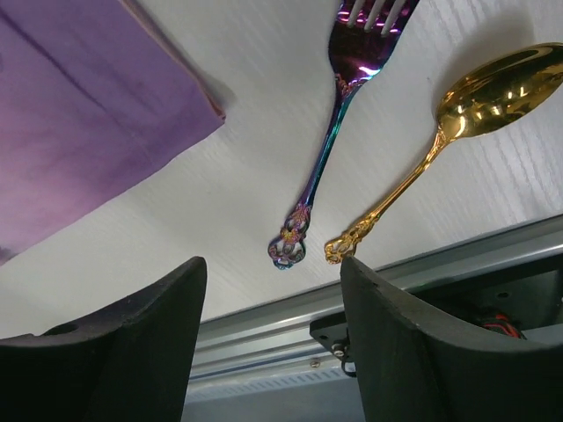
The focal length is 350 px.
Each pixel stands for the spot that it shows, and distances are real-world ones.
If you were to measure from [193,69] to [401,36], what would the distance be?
0.293 ft

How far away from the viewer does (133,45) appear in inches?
5.74

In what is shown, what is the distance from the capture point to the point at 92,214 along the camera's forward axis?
227mm

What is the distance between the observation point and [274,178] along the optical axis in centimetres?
19.4

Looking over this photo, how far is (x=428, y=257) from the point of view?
23.2cm

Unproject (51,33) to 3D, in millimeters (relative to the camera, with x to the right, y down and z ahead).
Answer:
(-98, -77, 145)

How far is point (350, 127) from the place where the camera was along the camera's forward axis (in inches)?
6.62

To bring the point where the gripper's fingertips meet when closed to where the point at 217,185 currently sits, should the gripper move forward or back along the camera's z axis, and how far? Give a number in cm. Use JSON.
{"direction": "forward", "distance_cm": 5.2}

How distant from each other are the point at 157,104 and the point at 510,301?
26.3 cm

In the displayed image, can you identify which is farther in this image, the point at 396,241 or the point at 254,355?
the point at 254,355

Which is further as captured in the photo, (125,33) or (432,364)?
(125,33)

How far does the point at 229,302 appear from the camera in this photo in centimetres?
29.3

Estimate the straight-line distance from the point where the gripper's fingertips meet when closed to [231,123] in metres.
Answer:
0.072

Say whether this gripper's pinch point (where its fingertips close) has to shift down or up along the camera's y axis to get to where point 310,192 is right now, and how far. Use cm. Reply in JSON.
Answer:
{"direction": "up", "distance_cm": 3.2}

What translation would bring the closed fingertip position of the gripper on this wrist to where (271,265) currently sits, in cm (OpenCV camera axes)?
(-0.4, 1.7, 10.2)

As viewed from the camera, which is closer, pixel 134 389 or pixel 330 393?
pixel 134 389

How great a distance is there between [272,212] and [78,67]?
4.84 inches

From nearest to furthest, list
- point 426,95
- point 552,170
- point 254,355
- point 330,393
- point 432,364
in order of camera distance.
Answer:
point 432,364, point 426,95, point 552,170, point 254,355, point 330,393

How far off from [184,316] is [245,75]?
0.106 metres

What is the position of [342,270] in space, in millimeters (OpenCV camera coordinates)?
(26, 24, 144)

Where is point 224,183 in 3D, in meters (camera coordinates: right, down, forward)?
(-0.033, -0.018, 0.199)

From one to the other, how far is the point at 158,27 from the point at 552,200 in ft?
0.715

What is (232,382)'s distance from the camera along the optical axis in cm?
40.8

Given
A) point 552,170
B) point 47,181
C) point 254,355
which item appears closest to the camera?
point 552,170

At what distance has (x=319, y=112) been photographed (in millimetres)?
164

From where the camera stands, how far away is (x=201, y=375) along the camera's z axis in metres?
0.411

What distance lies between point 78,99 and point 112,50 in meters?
0.034
